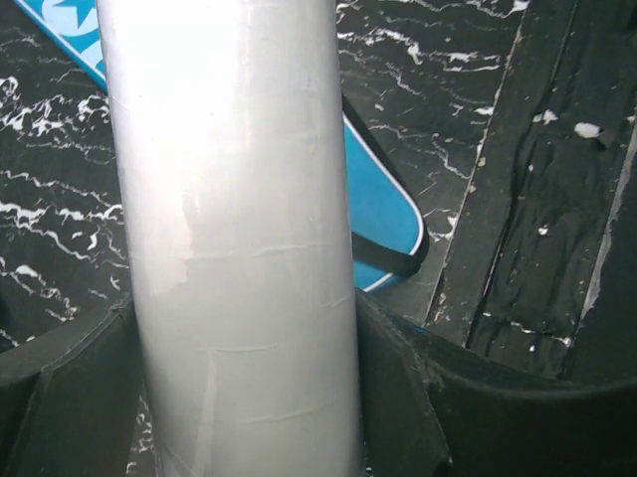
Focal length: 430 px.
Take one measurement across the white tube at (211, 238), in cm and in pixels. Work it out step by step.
Physical size ~ 5.4 cm
Edge pixels: (128, 245), (349, 229)
Size in pixels = sqrt((349 - 128)**2 + (245 - 229)**2) = 222 px
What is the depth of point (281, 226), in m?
0.094
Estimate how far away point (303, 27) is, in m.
0.094
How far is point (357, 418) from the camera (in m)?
0.111
